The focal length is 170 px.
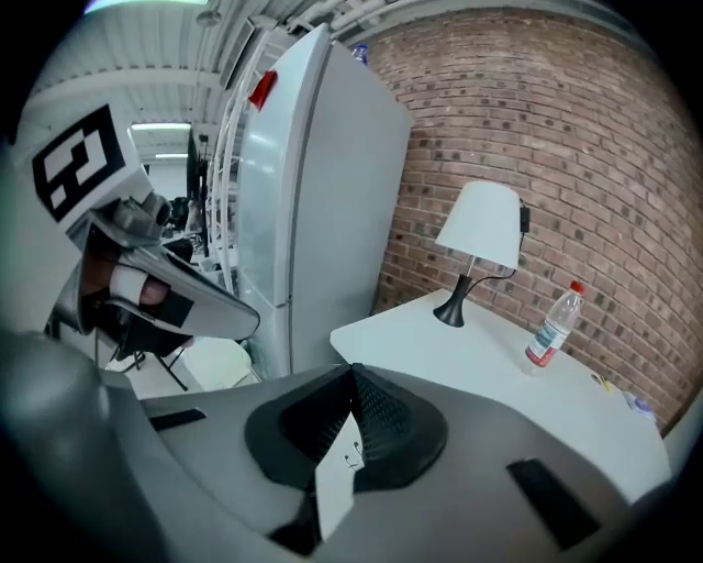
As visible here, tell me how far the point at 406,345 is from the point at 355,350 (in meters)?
0.108

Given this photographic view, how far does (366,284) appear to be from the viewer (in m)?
0.781

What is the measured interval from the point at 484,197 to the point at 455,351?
334 mm

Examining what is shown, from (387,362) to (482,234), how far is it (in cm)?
30.7

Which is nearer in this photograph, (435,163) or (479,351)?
(479,351)

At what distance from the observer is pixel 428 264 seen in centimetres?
71.1

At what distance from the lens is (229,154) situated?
1.818 ft

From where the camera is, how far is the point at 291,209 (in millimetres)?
371

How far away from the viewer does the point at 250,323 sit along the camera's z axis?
0.396ft

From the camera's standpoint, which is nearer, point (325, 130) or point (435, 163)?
point (325, 130)

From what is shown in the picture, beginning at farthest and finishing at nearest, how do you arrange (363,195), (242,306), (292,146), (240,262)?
(240,262)
(363,195)
(292,146)
(242,306)

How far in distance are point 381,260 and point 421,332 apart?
499mm

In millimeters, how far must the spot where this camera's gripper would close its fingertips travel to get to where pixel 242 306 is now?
83

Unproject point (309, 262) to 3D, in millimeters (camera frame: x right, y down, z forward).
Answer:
(-127, -58, 478)

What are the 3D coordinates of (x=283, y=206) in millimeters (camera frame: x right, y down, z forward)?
(-159, -176, 352)

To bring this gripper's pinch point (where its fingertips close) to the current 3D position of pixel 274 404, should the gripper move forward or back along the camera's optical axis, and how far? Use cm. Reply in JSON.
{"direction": "back", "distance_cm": 5.1}

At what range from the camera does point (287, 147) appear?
0.294m

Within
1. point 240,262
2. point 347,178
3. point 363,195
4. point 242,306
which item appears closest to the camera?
point 242,306

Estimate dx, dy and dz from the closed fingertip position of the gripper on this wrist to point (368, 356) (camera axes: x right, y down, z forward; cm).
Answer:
(3.5, 7.6, 16.6)

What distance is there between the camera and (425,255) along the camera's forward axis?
0.714 metres

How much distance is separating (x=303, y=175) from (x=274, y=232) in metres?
0.157

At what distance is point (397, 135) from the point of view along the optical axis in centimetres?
53.3

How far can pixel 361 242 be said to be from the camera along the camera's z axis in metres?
0.632

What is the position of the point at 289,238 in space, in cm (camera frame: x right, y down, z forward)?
(-15.9, -11.1, 39.8)

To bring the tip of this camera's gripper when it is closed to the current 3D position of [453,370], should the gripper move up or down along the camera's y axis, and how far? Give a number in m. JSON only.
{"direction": "down", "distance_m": 0.112}

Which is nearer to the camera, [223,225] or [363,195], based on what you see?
[363,195]

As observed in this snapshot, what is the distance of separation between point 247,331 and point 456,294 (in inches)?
18.25
